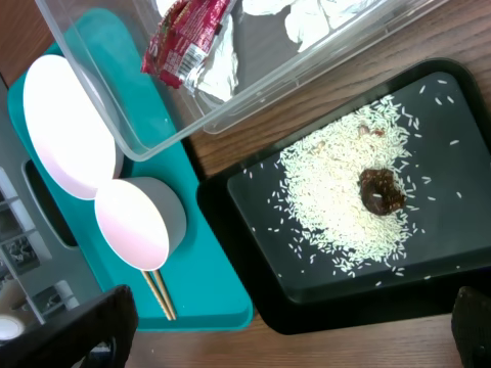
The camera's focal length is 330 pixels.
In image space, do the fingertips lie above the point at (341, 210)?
No.

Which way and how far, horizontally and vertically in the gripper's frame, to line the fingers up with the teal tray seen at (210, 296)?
Move 11.4 centimetres left and 25.7 centimetres down.

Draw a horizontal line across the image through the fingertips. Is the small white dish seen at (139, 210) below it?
No.

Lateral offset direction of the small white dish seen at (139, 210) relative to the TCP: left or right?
Confirmed: left.

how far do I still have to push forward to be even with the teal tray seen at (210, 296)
Close to 27.2 centimetres.

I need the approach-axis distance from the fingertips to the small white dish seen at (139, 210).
Something like 28.7 centimetres.

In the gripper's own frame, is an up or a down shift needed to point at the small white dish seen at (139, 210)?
It's down.

